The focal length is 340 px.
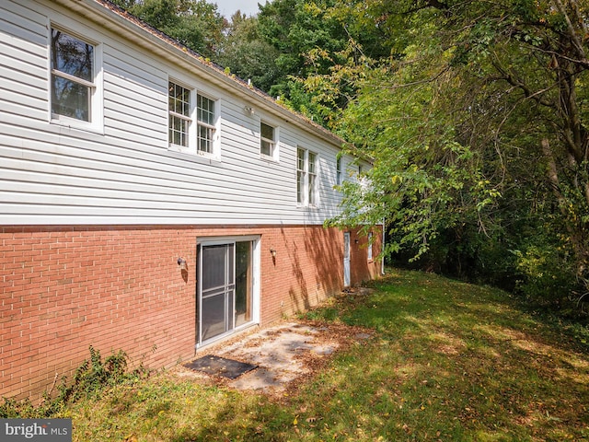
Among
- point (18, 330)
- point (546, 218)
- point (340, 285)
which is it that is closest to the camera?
point (18, 330)

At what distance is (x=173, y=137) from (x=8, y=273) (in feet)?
11.7

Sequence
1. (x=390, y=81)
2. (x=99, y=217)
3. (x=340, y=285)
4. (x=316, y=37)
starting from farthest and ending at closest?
(x=316, y=37)
(x=340, y=285)
(x=390, y=81)
(x=99, y=217)

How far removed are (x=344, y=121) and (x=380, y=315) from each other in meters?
6.91

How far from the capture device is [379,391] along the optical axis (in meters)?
5.98

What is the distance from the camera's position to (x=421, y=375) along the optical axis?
676 centimetres

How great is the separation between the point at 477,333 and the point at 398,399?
5.51 metres

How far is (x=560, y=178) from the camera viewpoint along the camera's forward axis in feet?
31.0

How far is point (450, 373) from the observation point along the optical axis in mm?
6926

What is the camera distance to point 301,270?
1158 centimetres

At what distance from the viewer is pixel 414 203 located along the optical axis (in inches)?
332

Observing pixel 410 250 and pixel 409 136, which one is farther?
pixel 410 250

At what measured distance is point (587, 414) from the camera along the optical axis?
5.56 m

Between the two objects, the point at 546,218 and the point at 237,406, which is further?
the point at 546,218

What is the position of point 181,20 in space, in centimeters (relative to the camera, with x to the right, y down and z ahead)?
(-889, -1579, 2700)

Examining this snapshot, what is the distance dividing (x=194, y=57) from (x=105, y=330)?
17.1 feet

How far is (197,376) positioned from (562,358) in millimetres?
8500

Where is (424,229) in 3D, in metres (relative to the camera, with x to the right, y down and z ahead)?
(3.00, 0.20, 7.88)

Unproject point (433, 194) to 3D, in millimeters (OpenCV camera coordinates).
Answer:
(3203, -607, 7914)

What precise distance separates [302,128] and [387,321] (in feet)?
22.2

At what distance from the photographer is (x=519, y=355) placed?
26.9 ft

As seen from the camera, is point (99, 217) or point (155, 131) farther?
point (155, 131)

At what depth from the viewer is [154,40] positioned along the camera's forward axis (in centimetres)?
581
